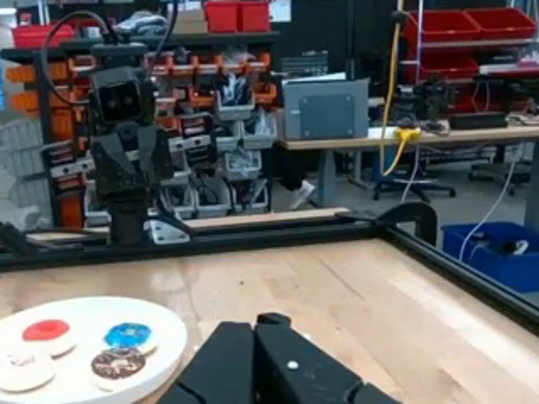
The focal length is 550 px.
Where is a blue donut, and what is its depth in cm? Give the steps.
Pixel: (129, 333)
Opposite edges: (107, 335), (149, 335)
Size in the image = 149 - 107 = 42 px
Physical size ~ 4.0 cm
Depth = focal length * physical size / size in the image = 550 * 4.0 / 42 = 52.4 cm
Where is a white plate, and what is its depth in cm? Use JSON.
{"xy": [68, 399], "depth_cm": 41.0}
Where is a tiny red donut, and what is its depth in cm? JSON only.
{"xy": [46, 330], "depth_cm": 50.8}
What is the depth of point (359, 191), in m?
3.27
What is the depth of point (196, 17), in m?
2.18
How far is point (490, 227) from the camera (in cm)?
265.8
